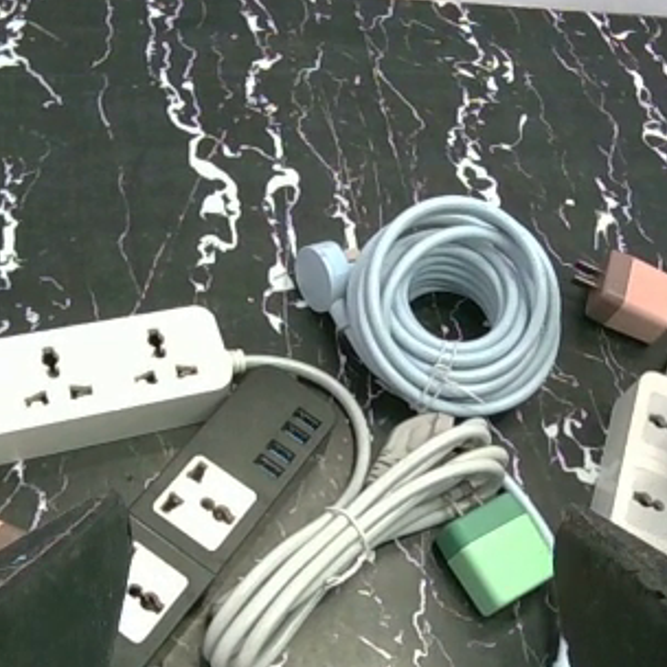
If you stood beside the camera facing the same way as the lens, which side is the green adapter on, left or right? -> right
Should the camera pan right to bring the green adapter to the centre of the shot? -> yes
If the gripper is at the image centre, which way, right or left, must it move in the image to reach the white power strip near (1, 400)? -> left
